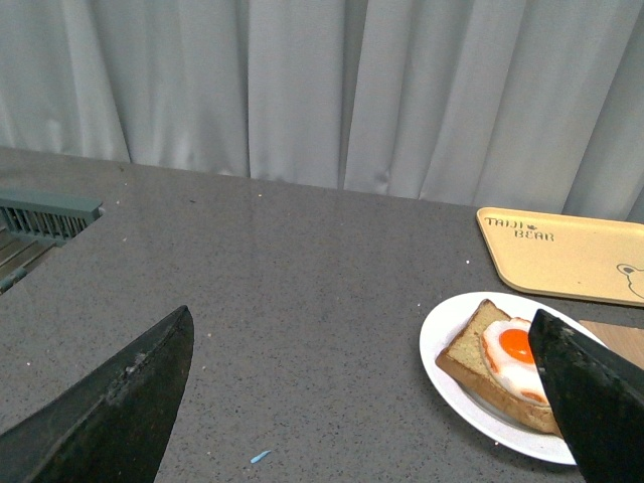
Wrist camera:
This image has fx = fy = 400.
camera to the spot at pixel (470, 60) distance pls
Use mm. About 590 millimeters.
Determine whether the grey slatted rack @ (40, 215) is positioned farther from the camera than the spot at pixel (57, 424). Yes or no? Yes.
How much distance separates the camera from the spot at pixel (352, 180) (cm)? About 74.0 centimeters.
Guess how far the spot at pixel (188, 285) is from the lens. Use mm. About 507 millimeters.
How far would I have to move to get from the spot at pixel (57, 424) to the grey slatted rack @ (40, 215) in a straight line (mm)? About 749 millimeters.
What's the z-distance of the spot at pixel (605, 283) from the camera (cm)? About 55.7 centimeters.
